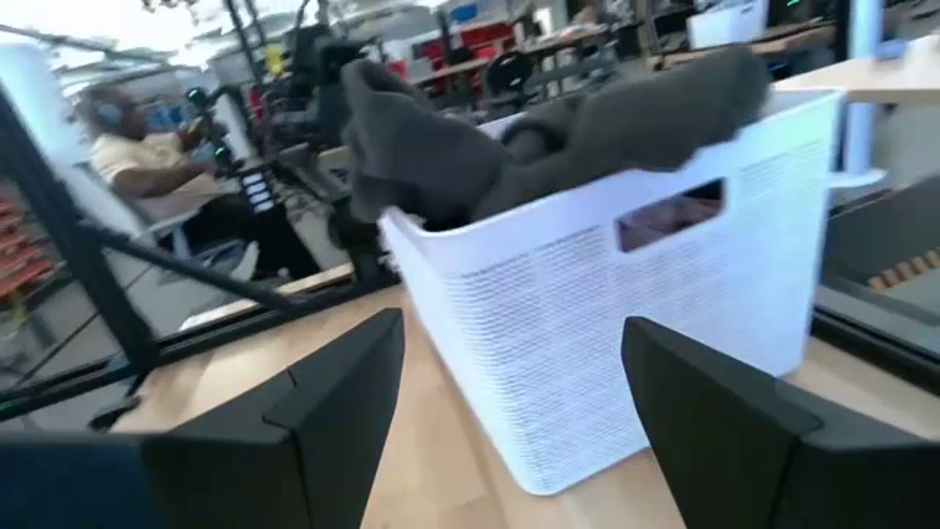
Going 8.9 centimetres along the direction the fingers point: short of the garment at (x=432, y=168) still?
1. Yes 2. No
1
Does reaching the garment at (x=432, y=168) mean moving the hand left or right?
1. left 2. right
1
